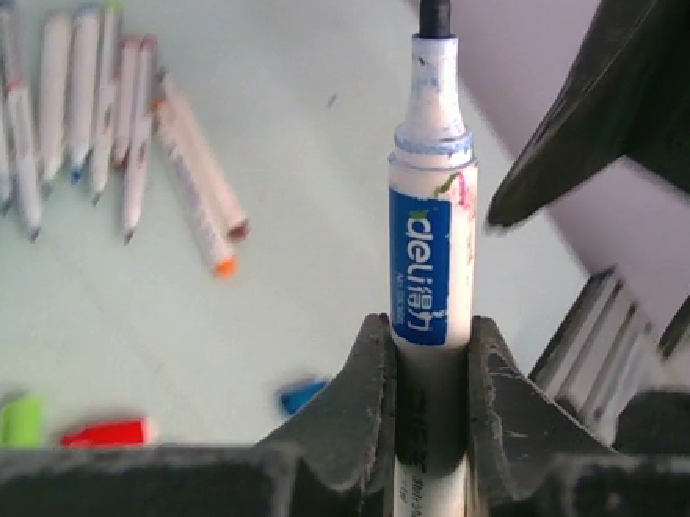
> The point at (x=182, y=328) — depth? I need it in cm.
Close to 36.7 cm.
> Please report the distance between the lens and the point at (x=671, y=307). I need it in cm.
Its depth is about 68.7 cm.
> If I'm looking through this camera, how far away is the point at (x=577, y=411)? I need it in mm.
552 mm or so.
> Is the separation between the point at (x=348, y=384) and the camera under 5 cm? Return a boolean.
False
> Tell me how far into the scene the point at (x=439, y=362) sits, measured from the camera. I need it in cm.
It's 12.0 cm away.
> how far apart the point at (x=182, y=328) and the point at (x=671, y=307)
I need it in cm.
Somewhere around 54.1 cm.
